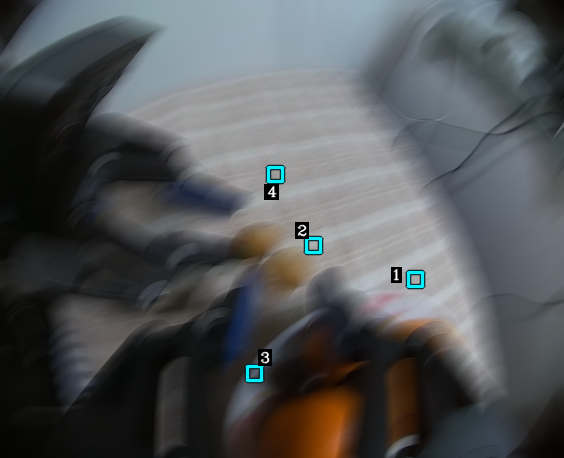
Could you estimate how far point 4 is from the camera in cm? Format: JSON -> {"result_cm": 20.1}
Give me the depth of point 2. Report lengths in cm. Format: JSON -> {"result_cm": 17.7}
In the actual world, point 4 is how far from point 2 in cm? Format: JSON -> {"result_cm": 7.5}
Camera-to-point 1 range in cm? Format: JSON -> {"result_cm": 17.1}
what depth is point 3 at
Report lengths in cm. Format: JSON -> {"result_cm": 10.7}
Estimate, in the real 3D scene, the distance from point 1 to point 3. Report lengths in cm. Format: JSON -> {"result_cm": 15.9}
